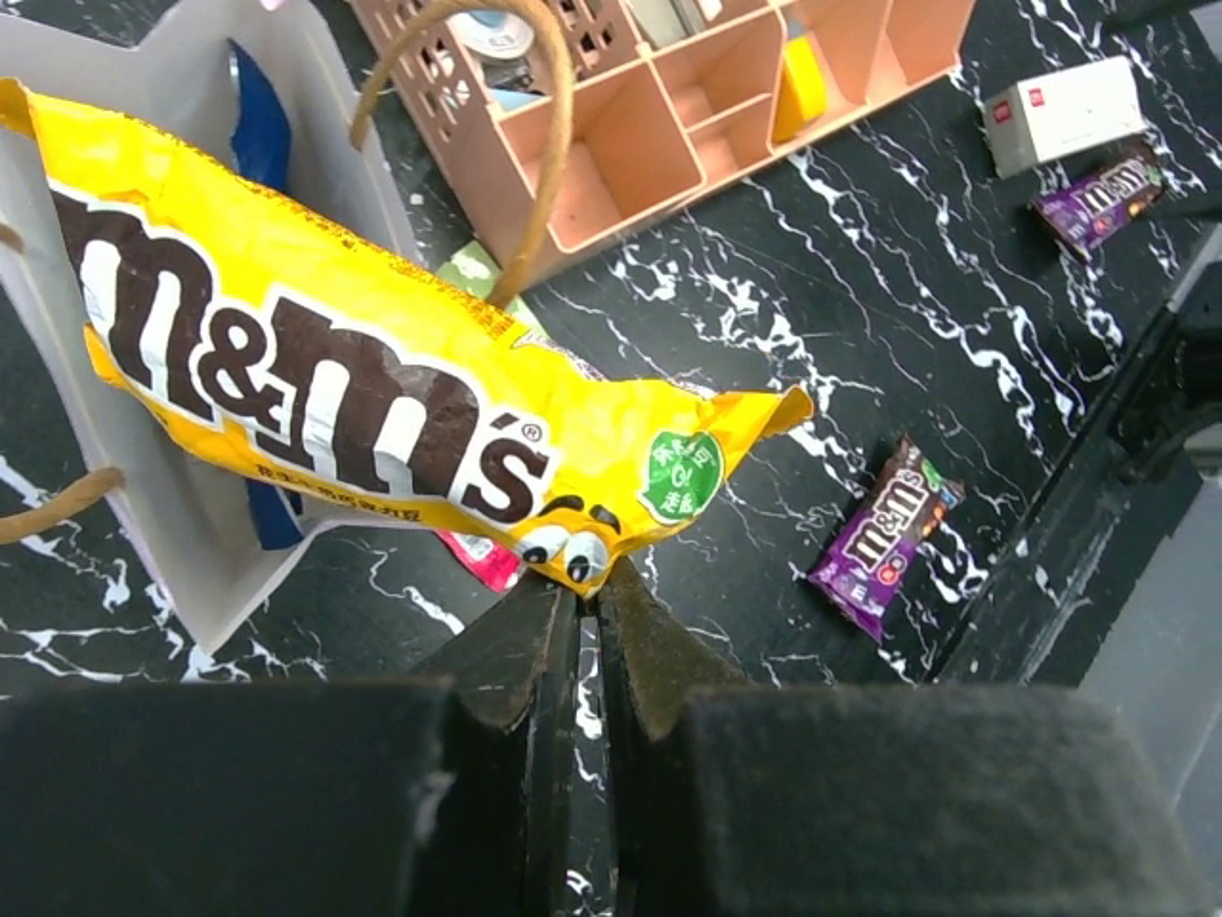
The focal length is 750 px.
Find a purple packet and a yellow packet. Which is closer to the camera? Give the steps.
Purple packet: pixel (860, 572), depth: about 47.1 cm
Yellow packet: pixel (308, 362), depth: about 10.4 cm
Depths: 10.4 < 47.1
Closer: yellow packet
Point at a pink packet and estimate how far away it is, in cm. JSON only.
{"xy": [493, 564], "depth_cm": 39.7}
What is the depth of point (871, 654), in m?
0.495
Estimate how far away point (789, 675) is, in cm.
47.2
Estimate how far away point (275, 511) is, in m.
0.200
